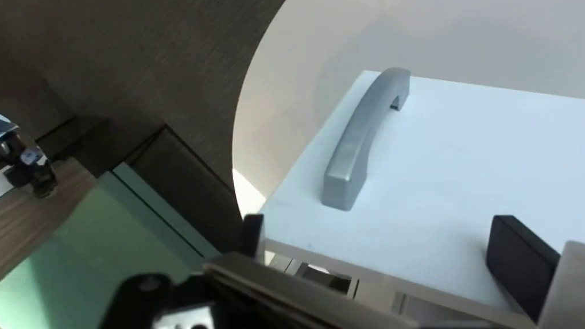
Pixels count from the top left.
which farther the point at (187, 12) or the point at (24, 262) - the point at (24, 262)
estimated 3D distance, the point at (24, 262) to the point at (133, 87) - 1.0 meters
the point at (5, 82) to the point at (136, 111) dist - 0.8 meters
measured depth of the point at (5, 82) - 2.2 meters
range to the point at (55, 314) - 2.0 meters
